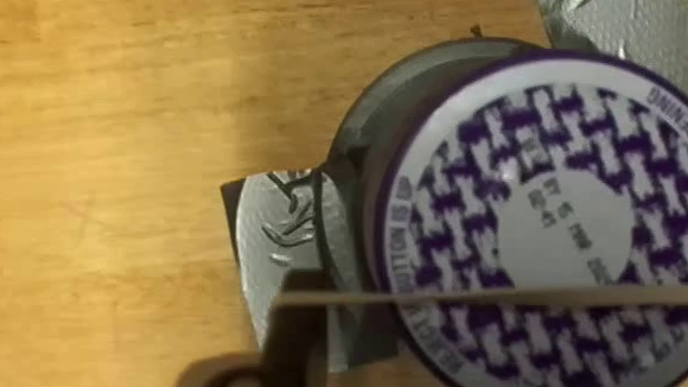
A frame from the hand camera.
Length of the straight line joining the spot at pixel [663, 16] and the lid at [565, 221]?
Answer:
Roughly 15.4 cm.
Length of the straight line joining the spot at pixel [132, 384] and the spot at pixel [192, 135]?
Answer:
Roughly 8.3 cm.
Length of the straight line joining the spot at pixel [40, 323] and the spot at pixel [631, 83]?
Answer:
Roughly 21.7 cm.
